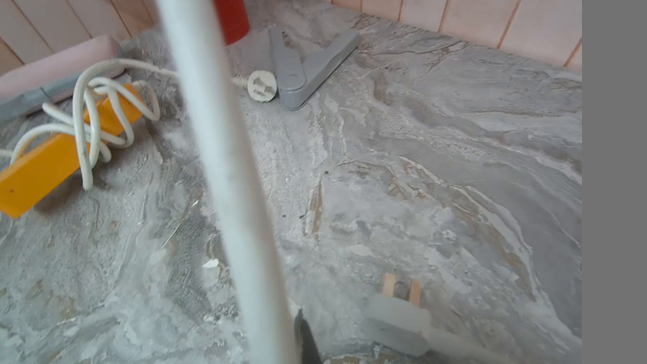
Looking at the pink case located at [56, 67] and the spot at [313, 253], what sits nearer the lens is the spot at [313, 253].
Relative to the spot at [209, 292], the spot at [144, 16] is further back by 36 cm.
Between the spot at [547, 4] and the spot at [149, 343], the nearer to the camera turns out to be the spot at [149, 343].
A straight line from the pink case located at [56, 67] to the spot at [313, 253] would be 45 cm long.
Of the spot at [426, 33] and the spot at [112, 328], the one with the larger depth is the spot at [426, 33].
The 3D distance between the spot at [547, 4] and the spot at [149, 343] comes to 48 cm.
